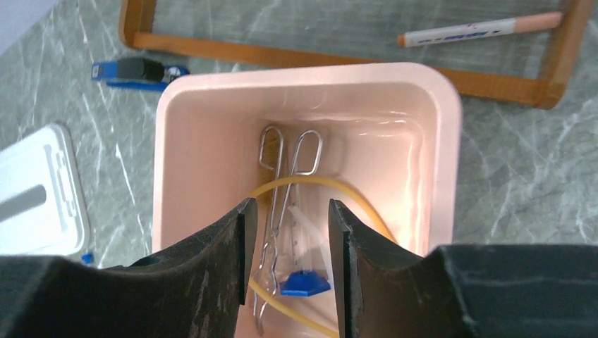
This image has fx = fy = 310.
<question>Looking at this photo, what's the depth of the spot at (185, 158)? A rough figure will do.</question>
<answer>10 inches</answer>
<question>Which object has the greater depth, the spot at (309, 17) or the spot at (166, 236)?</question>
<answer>The spot at (309, 17)</answer>
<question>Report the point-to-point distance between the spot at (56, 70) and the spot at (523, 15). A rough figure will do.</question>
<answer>26 inches</answer>
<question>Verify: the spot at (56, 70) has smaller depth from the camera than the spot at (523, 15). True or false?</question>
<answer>False</answer>
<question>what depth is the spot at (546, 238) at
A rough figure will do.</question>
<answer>11 inches</answer>
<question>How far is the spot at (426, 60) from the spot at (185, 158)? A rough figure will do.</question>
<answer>10 inches</answer>
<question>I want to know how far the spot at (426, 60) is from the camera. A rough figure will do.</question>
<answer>12 inches</answer>
